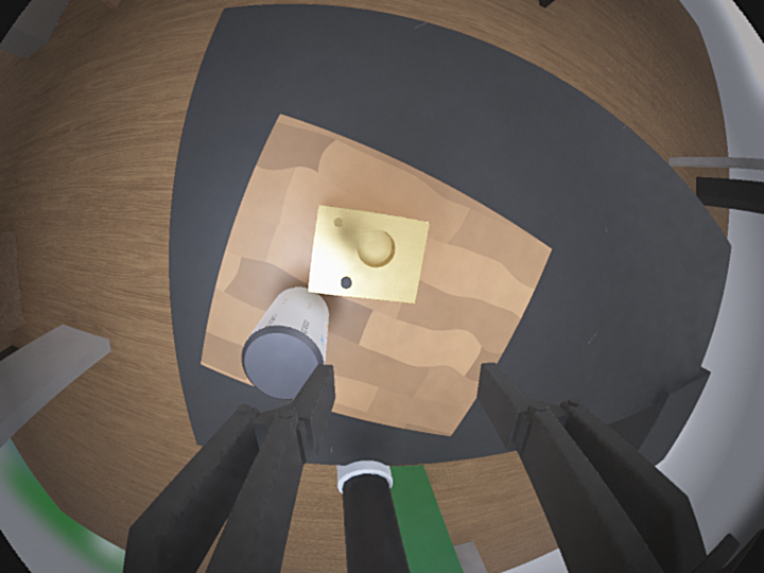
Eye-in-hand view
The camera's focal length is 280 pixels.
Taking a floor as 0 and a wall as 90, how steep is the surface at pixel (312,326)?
around 90°
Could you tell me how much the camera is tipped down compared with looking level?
around 73°
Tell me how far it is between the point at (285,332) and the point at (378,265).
around 11.7 centimeters
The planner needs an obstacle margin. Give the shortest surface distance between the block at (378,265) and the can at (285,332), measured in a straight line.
around 0.9 centimeters
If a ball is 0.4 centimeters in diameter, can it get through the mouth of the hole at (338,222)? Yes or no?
yes
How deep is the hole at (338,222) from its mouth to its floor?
around 0.9 centimeters
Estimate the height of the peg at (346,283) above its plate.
around 0.6 centimeters
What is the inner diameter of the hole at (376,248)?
around 3.6 centimeters
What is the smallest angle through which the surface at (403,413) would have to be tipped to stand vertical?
around 90°
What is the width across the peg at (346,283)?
around 1.2 centimeters
